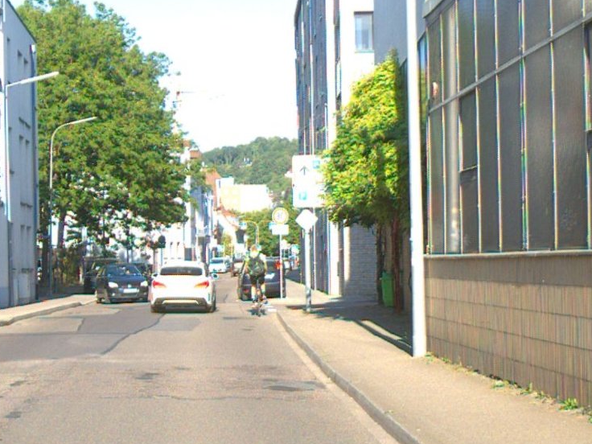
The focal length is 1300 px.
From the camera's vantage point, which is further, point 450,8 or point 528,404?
point 450,8

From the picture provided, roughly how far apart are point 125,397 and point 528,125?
17.3 feet

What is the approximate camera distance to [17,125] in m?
46.1

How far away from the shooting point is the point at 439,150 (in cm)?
1787

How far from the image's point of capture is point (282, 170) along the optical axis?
33.2m

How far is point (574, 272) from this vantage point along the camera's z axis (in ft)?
38.6

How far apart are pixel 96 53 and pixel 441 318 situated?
59.0m

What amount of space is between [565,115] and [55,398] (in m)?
6.41

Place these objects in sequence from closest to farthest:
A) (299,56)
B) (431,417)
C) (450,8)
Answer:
(431,417), (450,8), (299,56)

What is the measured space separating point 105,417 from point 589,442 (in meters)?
5.17

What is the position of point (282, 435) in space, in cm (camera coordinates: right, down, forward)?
(-12, 183, 1163)

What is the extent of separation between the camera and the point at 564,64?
12.3 meters

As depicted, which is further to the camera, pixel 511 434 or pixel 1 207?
pixel 1 207

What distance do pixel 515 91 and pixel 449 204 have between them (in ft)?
13.2

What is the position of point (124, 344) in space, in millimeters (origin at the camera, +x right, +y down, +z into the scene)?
(-3188, 2163, 23884)

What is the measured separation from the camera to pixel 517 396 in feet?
42.6

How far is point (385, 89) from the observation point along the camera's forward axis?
30467mm

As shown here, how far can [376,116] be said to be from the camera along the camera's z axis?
99.5 ft

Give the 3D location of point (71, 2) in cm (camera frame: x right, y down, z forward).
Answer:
(-1255, -1172, 7226)

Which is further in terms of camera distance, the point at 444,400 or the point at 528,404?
the point at 444,400

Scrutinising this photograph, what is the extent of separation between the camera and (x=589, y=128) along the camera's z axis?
11507 mm

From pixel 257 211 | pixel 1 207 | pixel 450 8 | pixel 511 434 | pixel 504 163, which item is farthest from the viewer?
pixel 257 211

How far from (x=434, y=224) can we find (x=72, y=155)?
5346 centimetres
